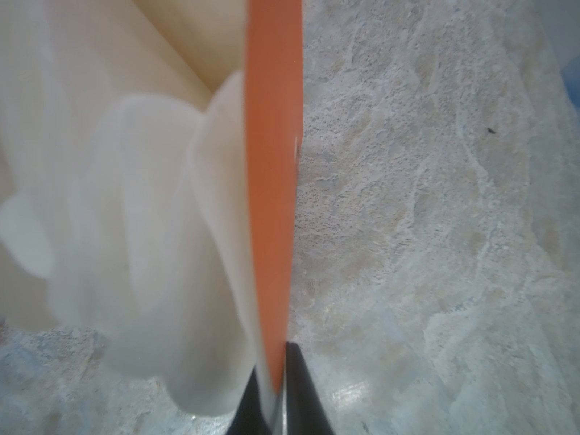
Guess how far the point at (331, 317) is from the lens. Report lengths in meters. ~0.153 meters
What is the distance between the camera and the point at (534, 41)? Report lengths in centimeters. ~16.5 centimeters
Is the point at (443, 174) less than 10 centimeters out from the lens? nope
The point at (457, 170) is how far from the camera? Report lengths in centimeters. ~16.0 centimeters
